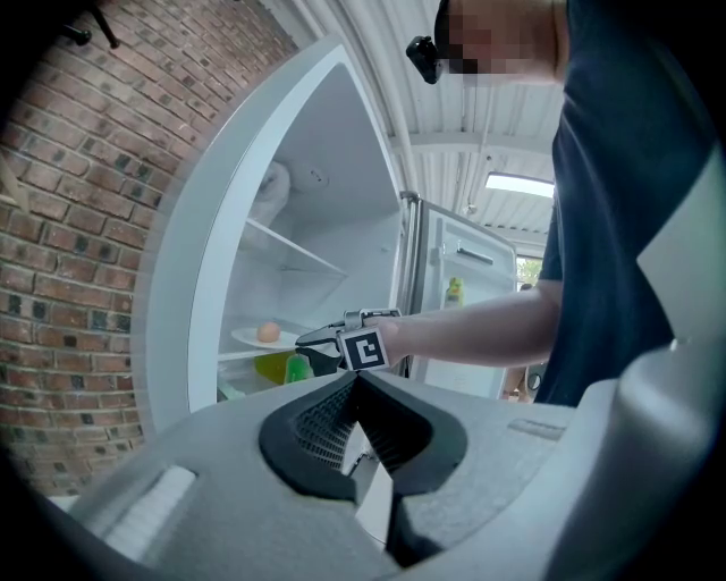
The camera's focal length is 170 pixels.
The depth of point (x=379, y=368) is 0.194 metres.
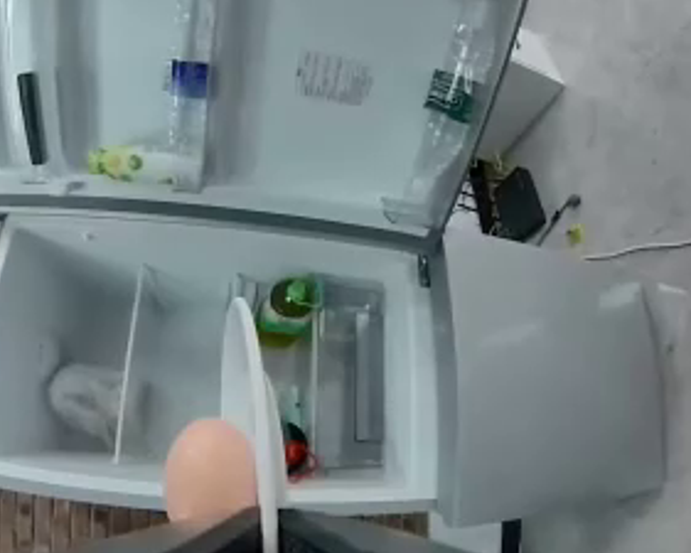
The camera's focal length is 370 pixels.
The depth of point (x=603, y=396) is 0.681 metres.
